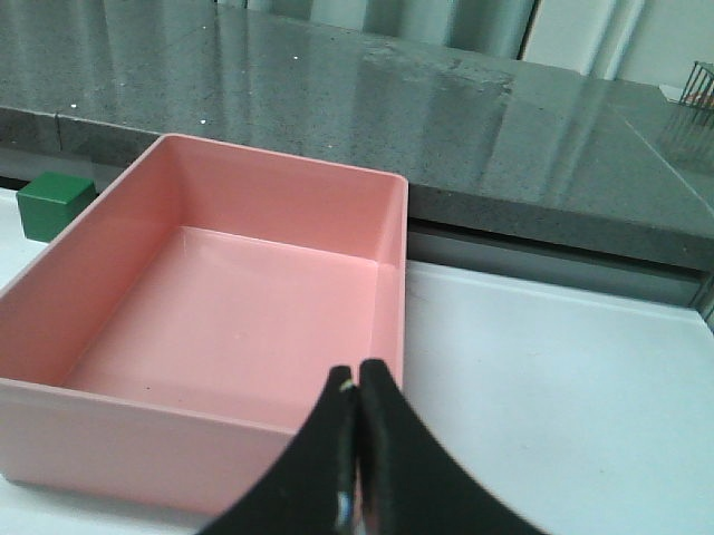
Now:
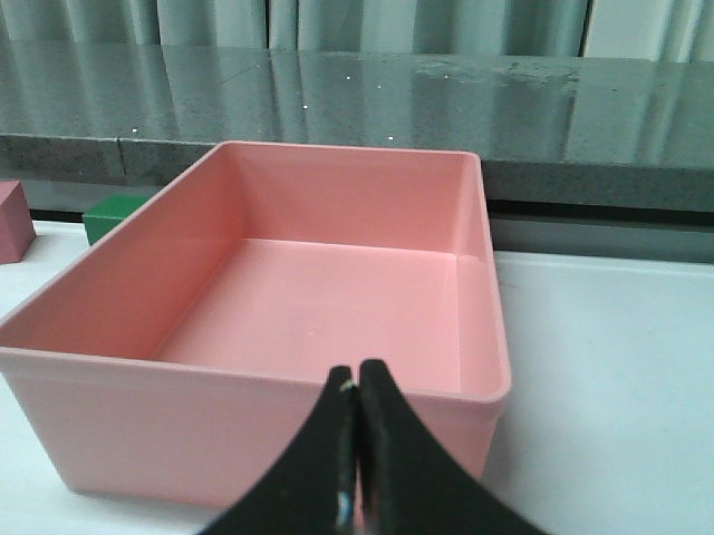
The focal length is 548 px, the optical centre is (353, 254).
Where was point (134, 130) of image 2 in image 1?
[73, 106]
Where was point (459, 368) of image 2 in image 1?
hidden
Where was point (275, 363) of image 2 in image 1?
[202, 366]
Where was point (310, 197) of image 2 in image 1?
[248, 197]
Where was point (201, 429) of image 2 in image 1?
[136, 448]
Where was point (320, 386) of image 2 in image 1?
[244, 427]
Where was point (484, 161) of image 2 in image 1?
[412, 184]
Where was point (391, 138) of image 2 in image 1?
[330, 147]
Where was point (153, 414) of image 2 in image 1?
[93, 433]
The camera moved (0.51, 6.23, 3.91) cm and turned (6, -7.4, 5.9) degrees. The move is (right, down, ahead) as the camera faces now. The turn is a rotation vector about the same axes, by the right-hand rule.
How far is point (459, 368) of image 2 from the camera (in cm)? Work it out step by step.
Same point in image 1: hidden, so can't triangulate
Depth ≈ 38.0 cm
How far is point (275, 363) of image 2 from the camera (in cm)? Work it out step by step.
Same point in image 1: (202, 366)
Lens distortion: small
Without the rotation = (202, 366) rotated by (-6, 7.4, -5.9) degrees = (288, 435)
Parallax in y = 435 - 363 = 72 px
Pixels from centre = 435 - 254 = 181 px
Depth = (focal length · move down - pixels from centre · move ahead) / parallax = (548 · 6.23 - 181 · 3.91) / 72 = (3414.04 - 707.71) / 72 = 2706.33 / 72 = 37.6 cm
